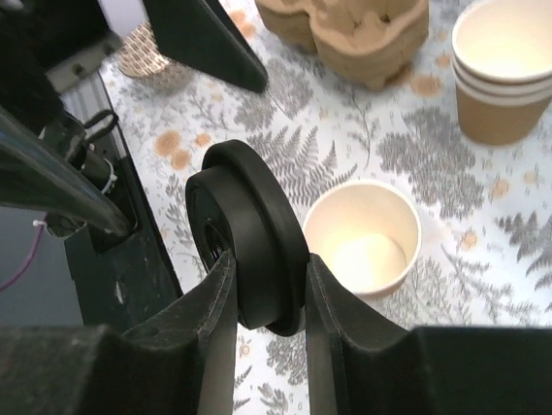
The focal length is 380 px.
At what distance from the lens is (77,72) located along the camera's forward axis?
0.627 feet

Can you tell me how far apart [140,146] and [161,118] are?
0.050 m

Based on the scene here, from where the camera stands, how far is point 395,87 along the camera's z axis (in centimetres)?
43.1

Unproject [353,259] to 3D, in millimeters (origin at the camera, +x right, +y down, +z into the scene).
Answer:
(75, 50, 367)

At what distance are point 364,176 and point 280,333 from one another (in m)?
0.272

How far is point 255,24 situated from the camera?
22.03 inches

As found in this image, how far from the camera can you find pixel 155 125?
54.2 cm

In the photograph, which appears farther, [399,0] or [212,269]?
[399,0]

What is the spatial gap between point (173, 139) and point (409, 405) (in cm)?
51.6

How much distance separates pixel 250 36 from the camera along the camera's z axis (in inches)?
21.80

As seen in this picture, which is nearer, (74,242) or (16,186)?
(16,186)

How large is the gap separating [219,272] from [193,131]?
41.9cm

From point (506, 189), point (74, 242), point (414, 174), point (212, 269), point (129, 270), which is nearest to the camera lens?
point (212, 269)

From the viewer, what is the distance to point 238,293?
130mm

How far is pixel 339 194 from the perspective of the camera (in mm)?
309

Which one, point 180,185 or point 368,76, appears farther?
point 180,185

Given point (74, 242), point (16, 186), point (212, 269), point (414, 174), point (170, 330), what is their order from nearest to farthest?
point (170, 330)
point (212, 269)
point (16, 186)
point (414, 174)
point (74, 242)

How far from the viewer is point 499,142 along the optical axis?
1.137 feet

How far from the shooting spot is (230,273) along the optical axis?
120 millimetres

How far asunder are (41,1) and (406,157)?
0.329 m

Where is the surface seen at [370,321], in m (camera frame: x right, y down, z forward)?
(0.020, 0.025, 0.082)

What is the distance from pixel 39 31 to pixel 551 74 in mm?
309

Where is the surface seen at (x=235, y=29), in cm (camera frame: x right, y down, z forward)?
(-1.8, -8.1, 17.4)
